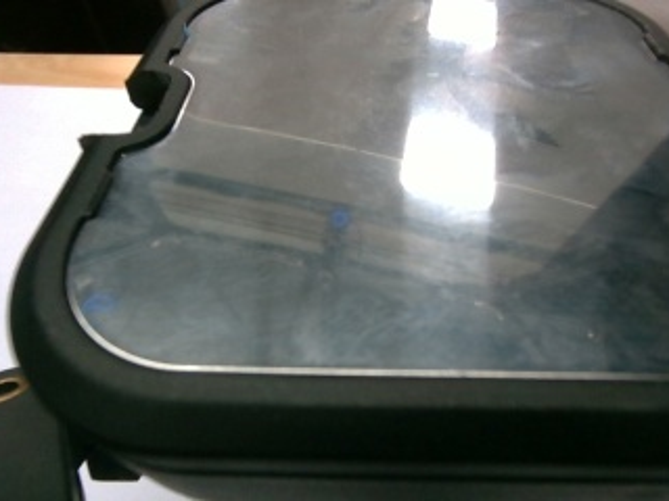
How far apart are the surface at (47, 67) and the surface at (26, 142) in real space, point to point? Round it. I get 13 cm.
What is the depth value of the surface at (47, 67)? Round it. Close to 37 cm.
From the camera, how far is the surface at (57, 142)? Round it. Close to 28 cm.
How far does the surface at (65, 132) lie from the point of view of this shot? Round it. The surface at (65, 132) sits about 28 cm away.
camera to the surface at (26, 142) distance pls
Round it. Roughly 28 cm from the viewpoint.
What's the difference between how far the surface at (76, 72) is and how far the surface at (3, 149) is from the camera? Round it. It's 8 cm farther away.
